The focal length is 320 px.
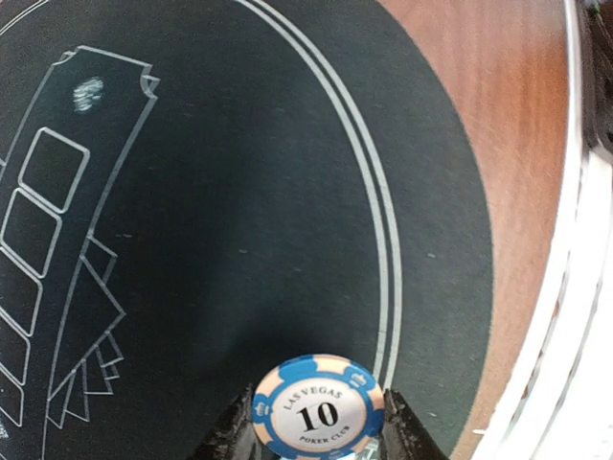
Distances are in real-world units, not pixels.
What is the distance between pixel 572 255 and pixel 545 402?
78mm

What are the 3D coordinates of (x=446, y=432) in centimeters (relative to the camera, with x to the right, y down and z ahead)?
(6.1, 8.9, 12.2)

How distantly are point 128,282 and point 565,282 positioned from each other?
207mm

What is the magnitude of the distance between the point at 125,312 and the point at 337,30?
0.159m

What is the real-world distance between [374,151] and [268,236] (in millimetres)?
54

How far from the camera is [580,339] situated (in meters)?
0.126

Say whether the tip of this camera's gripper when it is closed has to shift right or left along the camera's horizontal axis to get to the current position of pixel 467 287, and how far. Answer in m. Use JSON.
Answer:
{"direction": "right", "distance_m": 0.063}

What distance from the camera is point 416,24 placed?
5.14 inches

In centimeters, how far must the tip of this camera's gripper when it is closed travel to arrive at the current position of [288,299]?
4.4

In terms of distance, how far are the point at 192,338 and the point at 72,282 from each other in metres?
0.067

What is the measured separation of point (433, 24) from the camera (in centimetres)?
13.1

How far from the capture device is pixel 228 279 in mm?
123

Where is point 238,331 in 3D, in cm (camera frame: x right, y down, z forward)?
(-3.0, 3.6, 12.2)

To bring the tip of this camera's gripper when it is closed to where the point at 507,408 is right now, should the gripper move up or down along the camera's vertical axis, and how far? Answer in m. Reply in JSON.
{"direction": "down", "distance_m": 0.030}

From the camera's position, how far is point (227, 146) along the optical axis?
0.125 m

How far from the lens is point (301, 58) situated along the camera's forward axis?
0.416 feet

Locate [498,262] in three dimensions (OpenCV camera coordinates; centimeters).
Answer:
(8.2, 1.0, 12.7)

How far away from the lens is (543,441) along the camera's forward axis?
0.404 ft

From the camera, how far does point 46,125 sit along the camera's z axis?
0.124 meters

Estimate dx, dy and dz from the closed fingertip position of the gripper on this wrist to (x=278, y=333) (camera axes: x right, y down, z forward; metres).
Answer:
(-0.015, -0.016, 0.029)

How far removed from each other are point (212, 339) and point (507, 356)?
5.20 inches

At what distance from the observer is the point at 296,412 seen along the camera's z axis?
0.083 meters
